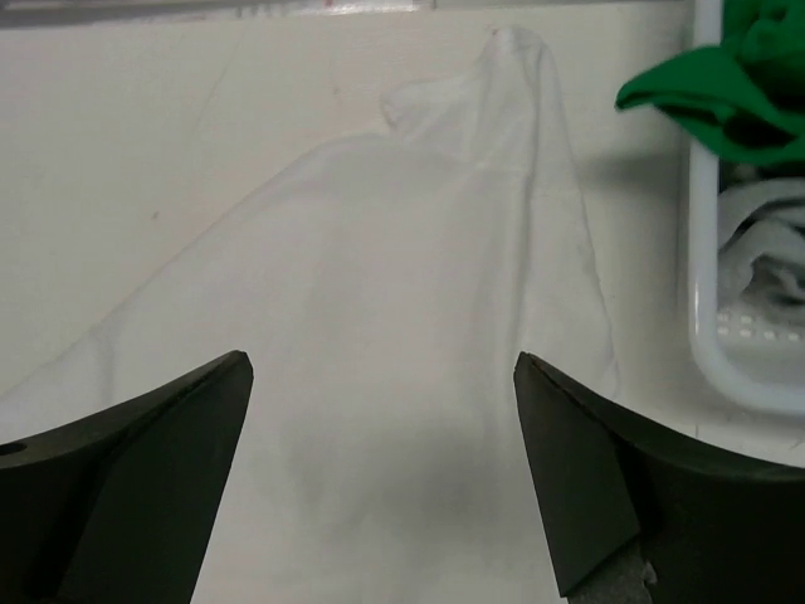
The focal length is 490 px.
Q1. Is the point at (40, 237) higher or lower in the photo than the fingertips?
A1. higher

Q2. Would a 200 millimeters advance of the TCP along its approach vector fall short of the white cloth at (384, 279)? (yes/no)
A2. no

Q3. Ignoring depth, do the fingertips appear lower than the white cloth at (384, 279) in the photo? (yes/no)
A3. yes

